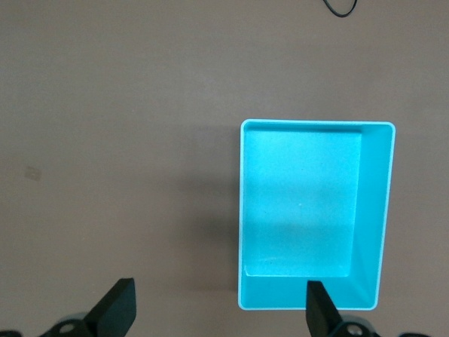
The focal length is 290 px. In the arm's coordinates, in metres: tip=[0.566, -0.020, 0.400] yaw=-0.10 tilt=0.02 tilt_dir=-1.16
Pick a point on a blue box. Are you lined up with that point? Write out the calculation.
Blue box: pixel (315, 176)
Where the gripper would land: (233, 185)
Error right in the picture ~ 0.158 m
Error up in the picture ~ 0.014 m
Picture right, in the arm's axes = (cos(yaw), sin(yaw)) = (cos(-0.10), sin(-0.10)) = (0.995, -0.100)
Picture up, in the arm's axes = (-sin(yaw), cos(yaw)) = (0.100, 0.995)
Move = error right * picture right + error up * picture up = 0.158 * (0.995, -0.100) + 0.014 * (0.100, 0.995) = (0.159, -0.002) m
Target = tip + move = (0.566, -0.020) + (0.159, -0.002) = (0.725, -0.022) m
Length of the move = sqrt(0.159**2 + (-0.002)**2) = 0.159 m
Lined up (within 0.02 m)? 0.159 >= 0.02, so no
